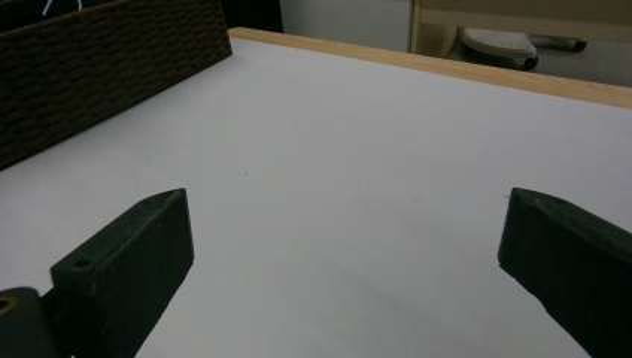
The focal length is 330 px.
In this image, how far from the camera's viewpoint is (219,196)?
0.294m

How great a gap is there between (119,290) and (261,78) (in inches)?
17.47

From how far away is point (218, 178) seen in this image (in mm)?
314

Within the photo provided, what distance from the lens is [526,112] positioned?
1.098ft

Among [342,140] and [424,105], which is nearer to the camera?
[342,140]

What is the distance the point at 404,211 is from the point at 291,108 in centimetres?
20.8

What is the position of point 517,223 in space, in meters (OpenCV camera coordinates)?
(0.050, 0.011, 0.080)

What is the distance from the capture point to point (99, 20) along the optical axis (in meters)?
0.386

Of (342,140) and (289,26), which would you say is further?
(289,26)

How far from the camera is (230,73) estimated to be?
49.8 cm

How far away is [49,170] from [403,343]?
0.396 metres

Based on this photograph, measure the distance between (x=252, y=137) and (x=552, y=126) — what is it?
0.995ft

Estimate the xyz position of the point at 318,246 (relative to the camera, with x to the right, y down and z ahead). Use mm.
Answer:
(2, 50, 240)

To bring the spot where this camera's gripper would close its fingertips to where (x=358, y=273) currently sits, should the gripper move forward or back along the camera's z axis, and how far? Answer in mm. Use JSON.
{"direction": "forward", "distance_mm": 108}

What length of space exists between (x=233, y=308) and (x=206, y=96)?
0.324 meters

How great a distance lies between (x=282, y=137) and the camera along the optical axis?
35.2 centimetres

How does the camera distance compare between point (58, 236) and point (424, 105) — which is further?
point (424, 105)

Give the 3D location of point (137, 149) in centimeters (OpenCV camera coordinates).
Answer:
(-20.2, -3.3, 36.7)

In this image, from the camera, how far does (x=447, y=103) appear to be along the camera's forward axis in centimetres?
36.5

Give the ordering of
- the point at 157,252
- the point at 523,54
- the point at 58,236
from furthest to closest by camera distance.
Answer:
the point at 523,54, the point at 58,236, the point at 157,252

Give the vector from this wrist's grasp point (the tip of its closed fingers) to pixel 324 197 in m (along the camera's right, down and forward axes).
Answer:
(-0.001, 0.010, 0.165)

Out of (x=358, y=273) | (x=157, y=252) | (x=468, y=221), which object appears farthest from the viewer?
(x=468, y=221)

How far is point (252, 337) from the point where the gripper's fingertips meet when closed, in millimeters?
131

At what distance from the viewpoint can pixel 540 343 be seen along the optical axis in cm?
17.4

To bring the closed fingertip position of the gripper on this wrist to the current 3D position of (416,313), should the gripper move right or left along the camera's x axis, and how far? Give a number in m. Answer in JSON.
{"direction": "right", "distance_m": 0.052}

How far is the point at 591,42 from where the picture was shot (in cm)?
167.9

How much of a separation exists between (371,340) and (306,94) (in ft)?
1.021
